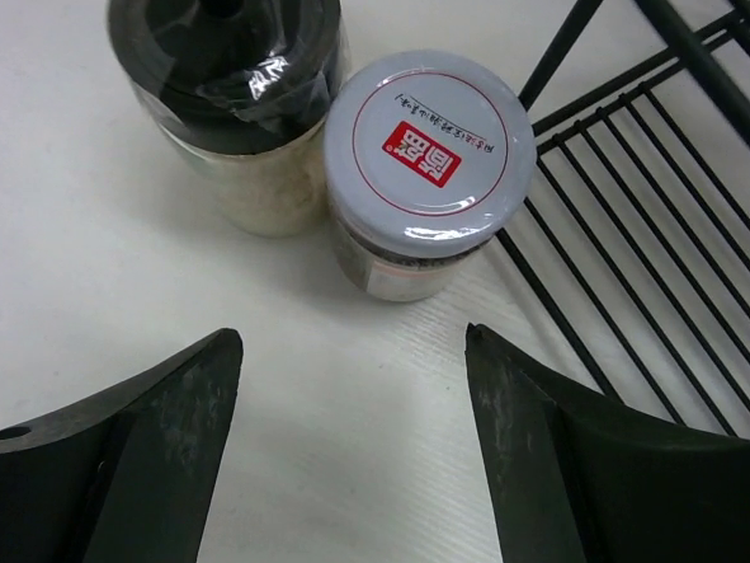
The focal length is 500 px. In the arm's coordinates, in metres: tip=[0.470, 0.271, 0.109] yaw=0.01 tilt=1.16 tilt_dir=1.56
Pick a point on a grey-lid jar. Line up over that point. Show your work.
Grey-lid jar: pixel (429, 142)
Where the gripper would land: (351, 365)
Offset right in the picture ≈ 0.021 m
Offset up in the picture ≈ 0.051 m
Picture right, in the arm's axes = (cos(yaw), sin(yaw)) = (cos(0.01), sin(0.01)) = (1.000, 0.010)
Picture up, in the arm's axes = (-sin(yaw), cos(yaw)) = (-0.010, 1.000)
Move = offset right × picture right + offset up × picture up = 0.021 × (1.000, 0.010) + 0.051 × (-0.010, 1.000) = (0.020, 0.051) m
Goal = tip + move = (0.470, 0.271) + (0.020, 0.051) = (0.490, 0.322) m
Distance to move = √(0.020² + 0.051²) = 0.055 m
Lined up before the move (within 0.02 m)? 0.055 ≥ 0.02, so no
